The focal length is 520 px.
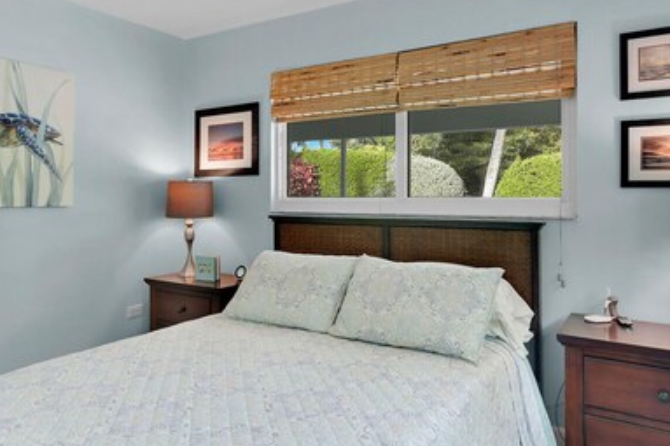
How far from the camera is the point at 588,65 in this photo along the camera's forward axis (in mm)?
2538

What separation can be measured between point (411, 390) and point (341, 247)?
1.46 meters

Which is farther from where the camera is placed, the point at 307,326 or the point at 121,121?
the point at 121,121

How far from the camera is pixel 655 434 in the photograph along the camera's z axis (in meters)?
2.14

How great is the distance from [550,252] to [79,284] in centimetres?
284

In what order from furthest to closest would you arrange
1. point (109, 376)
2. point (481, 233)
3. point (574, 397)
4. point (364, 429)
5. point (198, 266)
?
point (198, 266) → point (481, 233) → point (574, 397) → point (109, 376) → point (364, 429)

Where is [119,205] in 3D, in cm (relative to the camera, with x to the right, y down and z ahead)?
(-151, -13, 361)

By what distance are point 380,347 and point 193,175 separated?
236 centimetres

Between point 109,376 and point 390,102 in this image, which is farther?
point 390,102

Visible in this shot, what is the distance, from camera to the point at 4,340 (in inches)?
119

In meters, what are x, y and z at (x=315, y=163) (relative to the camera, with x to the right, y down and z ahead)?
(-0.14, -0.41, 3.52)

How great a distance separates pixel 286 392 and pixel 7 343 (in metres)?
2.13

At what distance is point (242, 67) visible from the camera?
370cm

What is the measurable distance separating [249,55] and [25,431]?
2.83m

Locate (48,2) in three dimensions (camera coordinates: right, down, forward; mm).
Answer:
(-1778, -1366, 3090)

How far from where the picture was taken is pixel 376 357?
7.06 feet

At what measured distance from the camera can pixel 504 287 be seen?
98.7 inches

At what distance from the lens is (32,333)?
3151mm

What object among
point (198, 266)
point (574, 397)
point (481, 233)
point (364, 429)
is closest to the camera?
point (364, 429)

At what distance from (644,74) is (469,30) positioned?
2.92 feet

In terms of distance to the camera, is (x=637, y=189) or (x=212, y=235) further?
(x=212, y=235)

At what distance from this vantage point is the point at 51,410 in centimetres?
162

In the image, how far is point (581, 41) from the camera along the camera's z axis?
8.35 feet
